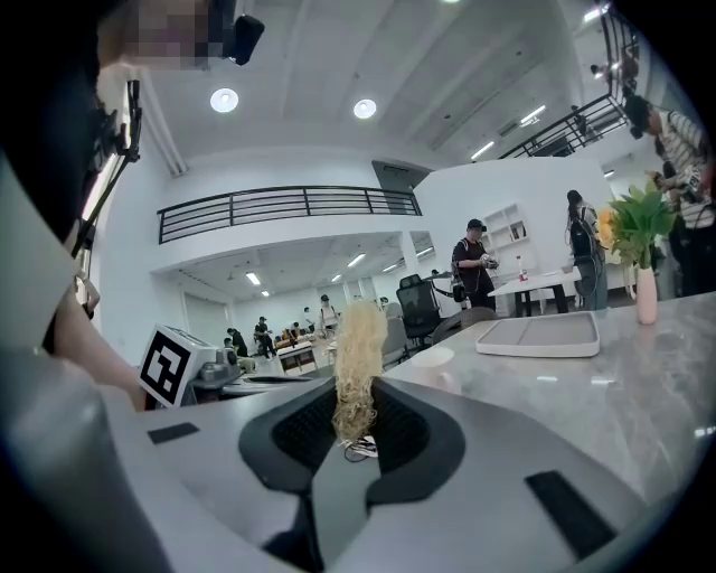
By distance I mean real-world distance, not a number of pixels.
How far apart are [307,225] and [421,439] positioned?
128.89 inches

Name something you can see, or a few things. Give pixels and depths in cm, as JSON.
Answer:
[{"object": "sponge", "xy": [358, 369], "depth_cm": 9.6}, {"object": "cup", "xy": [432, 358], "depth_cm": 27.8}]

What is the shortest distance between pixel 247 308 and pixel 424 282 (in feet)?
16.519

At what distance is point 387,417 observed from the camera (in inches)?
3.15

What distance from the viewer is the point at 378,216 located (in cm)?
355.2

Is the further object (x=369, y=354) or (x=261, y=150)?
(x=261, y=150)

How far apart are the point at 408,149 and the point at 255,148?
4.337 m

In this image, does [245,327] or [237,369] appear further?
[245,327]

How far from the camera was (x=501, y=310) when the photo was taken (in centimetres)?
266.4

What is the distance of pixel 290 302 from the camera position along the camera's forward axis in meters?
5.183

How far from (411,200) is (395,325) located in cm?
427.1

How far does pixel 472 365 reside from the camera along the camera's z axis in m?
0.348

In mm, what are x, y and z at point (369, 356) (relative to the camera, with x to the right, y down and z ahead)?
(7, 39, 99)

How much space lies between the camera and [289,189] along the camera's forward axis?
299.6 cm

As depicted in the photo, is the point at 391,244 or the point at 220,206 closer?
the point at 220,206

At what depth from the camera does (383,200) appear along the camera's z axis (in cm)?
389.2

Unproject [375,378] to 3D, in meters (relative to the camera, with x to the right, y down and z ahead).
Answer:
(0.010, 0.052, 0.096)

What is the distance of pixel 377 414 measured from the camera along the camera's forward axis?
9.0cm
